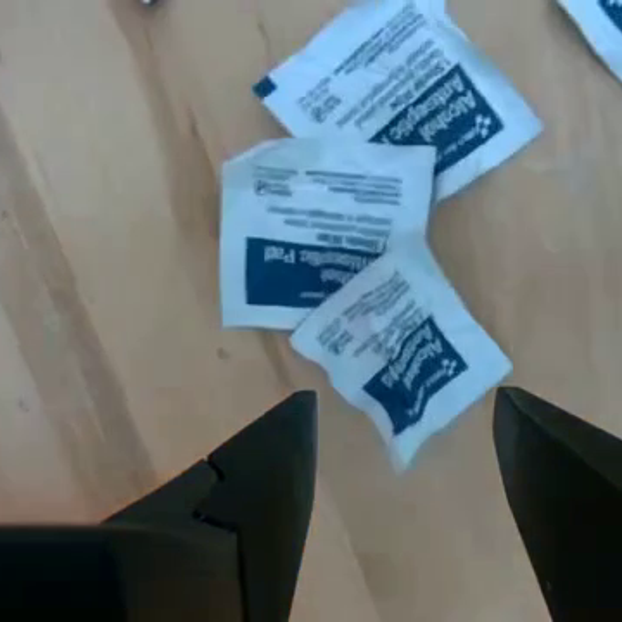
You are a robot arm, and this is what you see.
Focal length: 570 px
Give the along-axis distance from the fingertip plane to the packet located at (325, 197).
4.1 centimeters.
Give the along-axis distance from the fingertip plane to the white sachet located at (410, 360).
3.4 centimeters.
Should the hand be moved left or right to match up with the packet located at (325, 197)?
Left.
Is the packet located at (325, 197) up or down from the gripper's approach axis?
Up.
